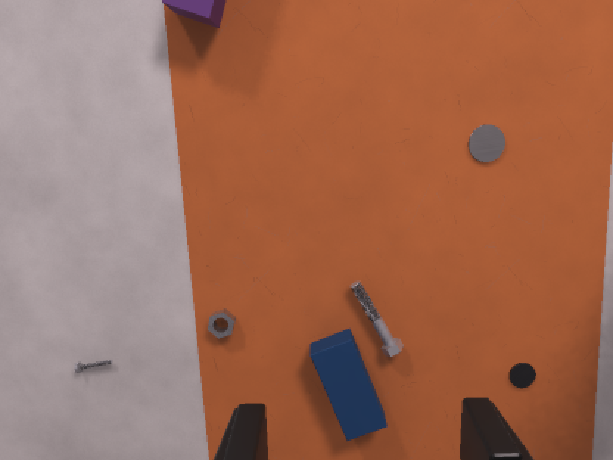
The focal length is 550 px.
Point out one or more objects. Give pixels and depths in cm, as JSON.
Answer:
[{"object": "nut", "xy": [215, 328], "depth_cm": 36.2}, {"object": "coin", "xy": [487, 143], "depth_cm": 33.9}, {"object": "bolt", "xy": [377, 322], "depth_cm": 35.3}, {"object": "block", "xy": [348, 384], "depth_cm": 34.9}]

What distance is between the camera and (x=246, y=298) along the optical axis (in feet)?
1.19

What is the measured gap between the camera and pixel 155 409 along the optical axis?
1.248ft

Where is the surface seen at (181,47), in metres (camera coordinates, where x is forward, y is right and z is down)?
(0.337, -0.075, -0.109)

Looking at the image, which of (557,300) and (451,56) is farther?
(557,300)

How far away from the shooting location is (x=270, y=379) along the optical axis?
37.3cm

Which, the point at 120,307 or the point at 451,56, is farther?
the point at 120,307

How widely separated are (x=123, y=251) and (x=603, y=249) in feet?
1.03

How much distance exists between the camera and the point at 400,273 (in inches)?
14.07

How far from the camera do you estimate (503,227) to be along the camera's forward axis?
0.35 metres

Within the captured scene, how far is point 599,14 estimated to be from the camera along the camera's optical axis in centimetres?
32.6

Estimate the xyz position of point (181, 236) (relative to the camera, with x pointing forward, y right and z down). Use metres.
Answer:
(0.358, -0.081, 0.005)

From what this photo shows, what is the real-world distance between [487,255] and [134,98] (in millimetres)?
245

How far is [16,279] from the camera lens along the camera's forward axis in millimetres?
367

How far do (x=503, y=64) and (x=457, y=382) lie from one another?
0.21 m

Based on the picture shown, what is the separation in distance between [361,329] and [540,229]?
5.29 inches

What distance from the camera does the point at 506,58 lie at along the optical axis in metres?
0.33
